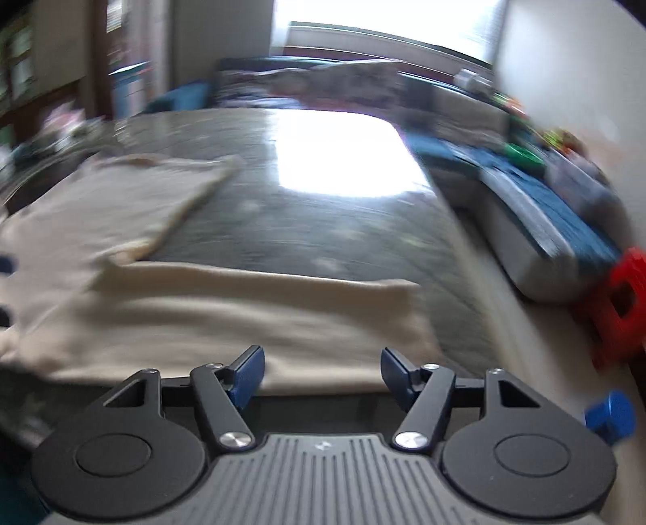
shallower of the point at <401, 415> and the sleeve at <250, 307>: point at <401, 415>
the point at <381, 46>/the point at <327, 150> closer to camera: point at <327, 150>
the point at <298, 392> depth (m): 0.16
